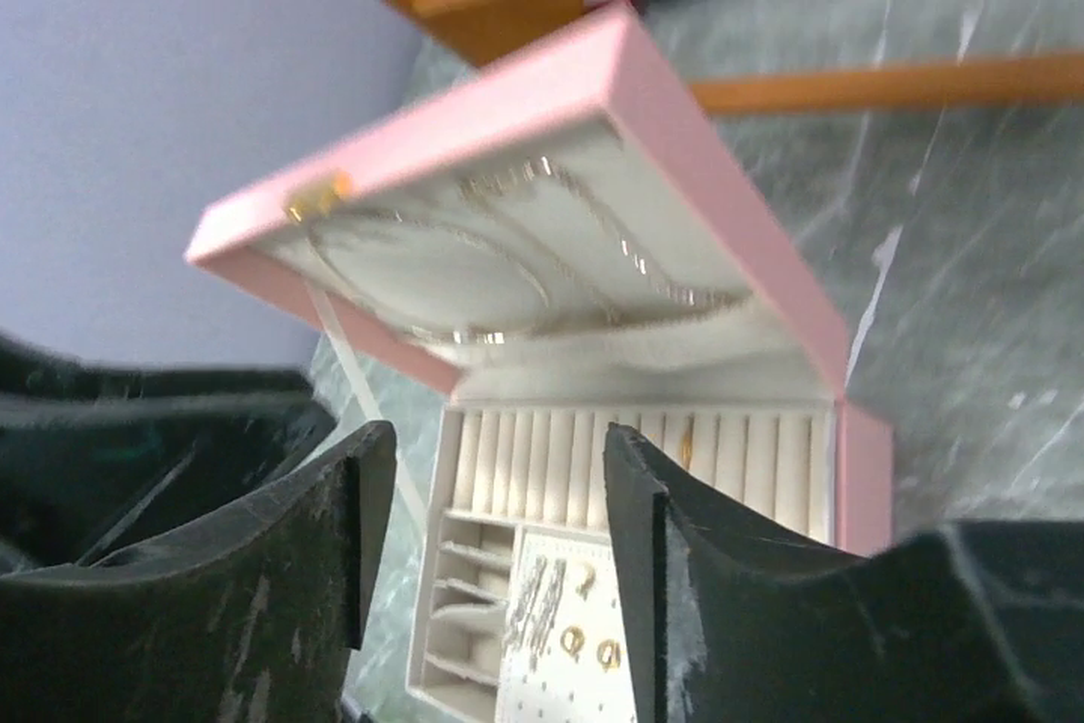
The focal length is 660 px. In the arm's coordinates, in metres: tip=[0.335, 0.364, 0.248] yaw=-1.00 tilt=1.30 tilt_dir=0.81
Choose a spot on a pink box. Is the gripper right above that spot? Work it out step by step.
Pink box: pixel (536, 247)
Going straight down, the gripper lands at: (835, 519)
Error right in the image ≈ -0.036 m
Error up in the image ≈ 0.087 m
Image right, in the arm's axes = (cos(yaw), sin(yaw)) = (cos(-1.00), sin(-1.00)) = (0.540, -0.841)
Image up, in the arm's axes = (-sin(yaw), cos(yaw)) = (0.841, 0.540)
Move = error right * image right + error up * image up = -0.036 * (0.540, -0.841) + 0.087 * (0.841, 0.540) = (0.054, 0.077) m
Goal = tip + move = (0.335, 0.364) + (0.054, 0.077) = (0.389, 0.441) m
Length of the move = sqrt(0.054^2 + 0.077^2) = 0.094 m
Lined up (within 0.02 m)? 0.094 >= 0.02, so no
